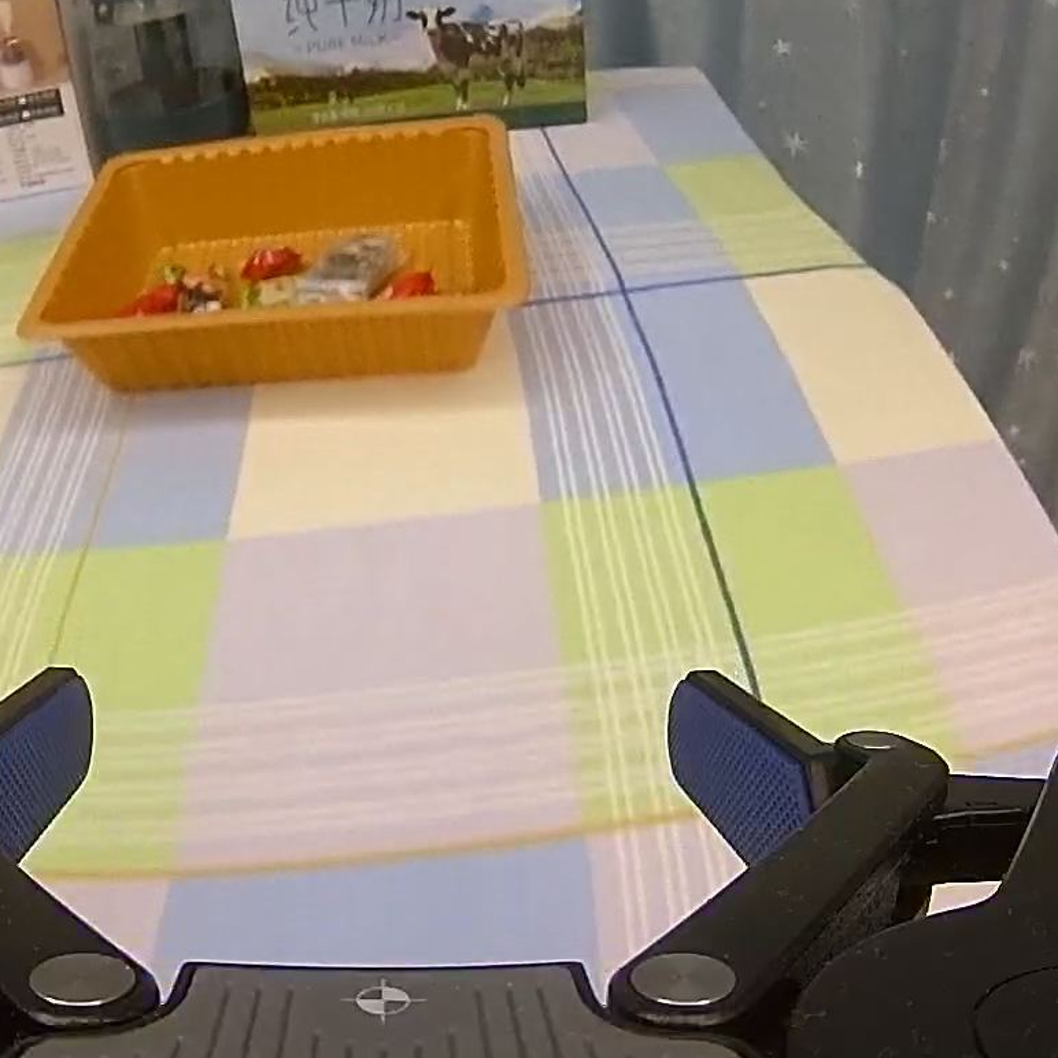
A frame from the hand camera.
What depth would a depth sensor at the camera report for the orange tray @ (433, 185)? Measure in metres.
about 0.664 m

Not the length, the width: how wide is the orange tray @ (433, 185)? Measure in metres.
about 0.272 m

